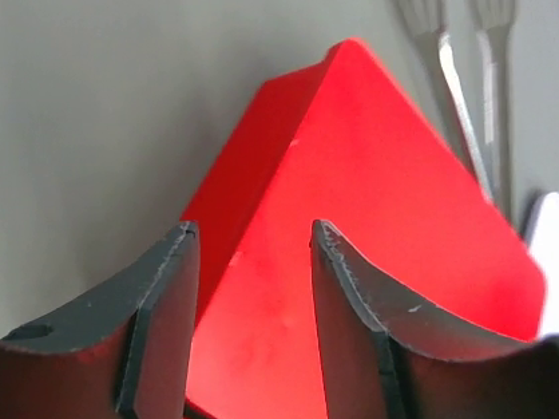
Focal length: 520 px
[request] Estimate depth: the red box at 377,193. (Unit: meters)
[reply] 0.267 meters
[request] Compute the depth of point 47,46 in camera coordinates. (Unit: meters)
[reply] 0.229 meters
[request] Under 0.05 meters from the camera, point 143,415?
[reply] Nope
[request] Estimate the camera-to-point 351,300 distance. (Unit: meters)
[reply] 0.090 meters
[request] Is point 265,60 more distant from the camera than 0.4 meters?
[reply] Nope
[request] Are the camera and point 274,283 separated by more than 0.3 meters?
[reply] Nope
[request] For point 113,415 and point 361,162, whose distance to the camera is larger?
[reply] Point 361,162
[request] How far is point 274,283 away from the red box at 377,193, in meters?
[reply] 0.080 meters
